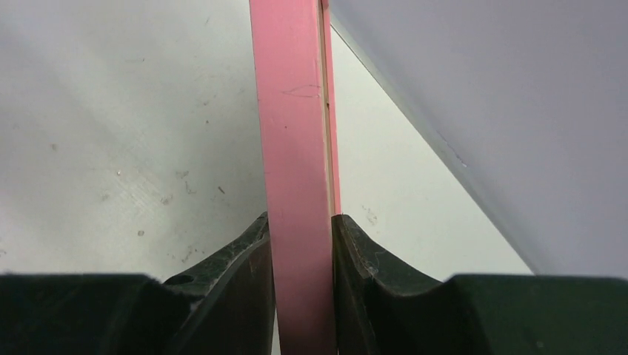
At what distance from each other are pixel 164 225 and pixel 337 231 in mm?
343

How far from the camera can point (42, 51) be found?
0.378m

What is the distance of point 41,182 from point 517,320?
1.490 feet

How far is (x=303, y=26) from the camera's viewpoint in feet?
0.300

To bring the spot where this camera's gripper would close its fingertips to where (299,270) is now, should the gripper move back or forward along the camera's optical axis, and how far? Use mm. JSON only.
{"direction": "back", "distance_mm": 41}

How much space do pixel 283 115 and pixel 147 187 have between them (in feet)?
1.186

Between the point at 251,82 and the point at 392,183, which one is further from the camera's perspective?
the point at 392,183

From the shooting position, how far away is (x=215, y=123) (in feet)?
1.485

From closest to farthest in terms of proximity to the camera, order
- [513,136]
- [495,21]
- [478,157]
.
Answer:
1. [495,21]
2. [513,136]
3. [478,157]

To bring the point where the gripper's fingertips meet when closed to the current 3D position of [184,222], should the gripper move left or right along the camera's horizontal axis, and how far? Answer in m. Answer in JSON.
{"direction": "left", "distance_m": 0.160}

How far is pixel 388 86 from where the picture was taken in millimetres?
616

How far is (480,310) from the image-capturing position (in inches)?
1.20

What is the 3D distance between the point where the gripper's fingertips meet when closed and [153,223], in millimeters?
312

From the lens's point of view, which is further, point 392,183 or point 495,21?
point 392,183

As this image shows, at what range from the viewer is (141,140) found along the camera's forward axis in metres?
0.406

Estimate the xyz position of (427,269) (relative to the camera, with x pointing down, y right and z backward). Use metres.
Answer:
(0.163, 0.205, -0.564)

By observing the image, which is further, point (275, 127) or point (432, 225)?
point (432, 225)

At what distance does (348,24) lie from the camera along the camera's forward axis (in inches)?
23.54

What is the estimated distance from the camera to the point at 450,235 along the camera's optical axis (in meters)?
0.606

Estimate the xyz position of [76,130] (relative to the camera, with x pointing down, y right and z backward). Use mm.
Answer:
(-55, -279, -378)

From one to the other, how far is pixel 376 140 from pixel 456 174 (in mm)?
202

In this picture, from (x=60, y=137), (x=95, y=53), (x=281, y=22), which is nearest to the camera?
(x=281, y=22)

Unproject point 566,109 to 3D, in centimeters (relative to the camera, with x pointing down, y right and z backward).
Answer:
(-10.0, 37.4, -46.6)

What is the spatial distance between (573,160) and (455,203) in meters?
0.200

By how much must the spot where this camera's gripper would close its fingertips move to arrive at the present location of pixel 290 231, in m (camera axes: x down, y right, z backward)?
(0.000, -0.004, 0.043)

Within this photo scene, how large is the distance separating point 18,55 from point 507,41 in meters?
0.629

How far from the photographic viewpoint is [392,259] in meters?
0.087
